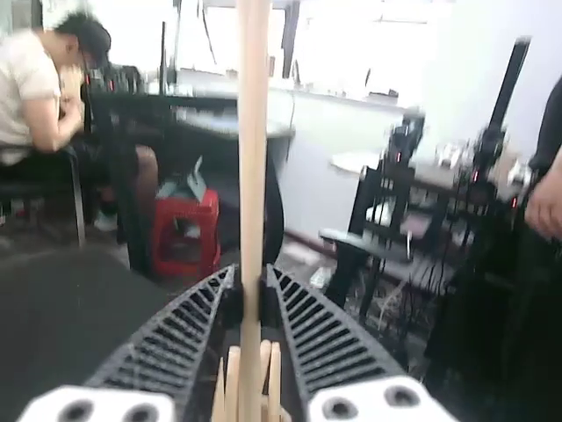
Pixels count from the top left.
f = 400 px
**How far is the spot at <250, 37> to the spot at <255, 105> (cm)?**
The distance is about 1.8cm.

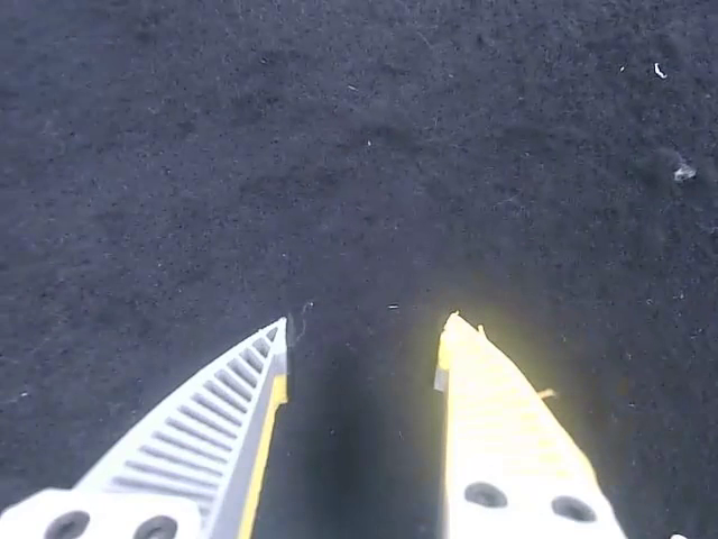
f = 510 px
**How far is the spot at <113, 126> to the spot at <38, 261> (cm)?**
The distance is about 4.7cm.

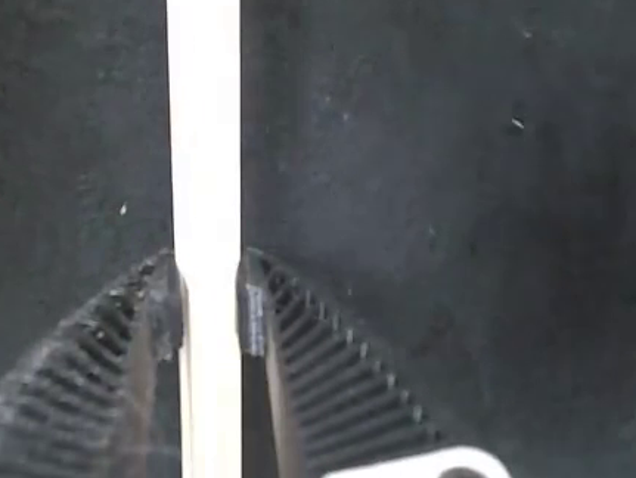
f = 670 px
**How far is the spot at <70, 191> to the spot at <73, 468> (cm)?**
The distance is about 6.9cm.

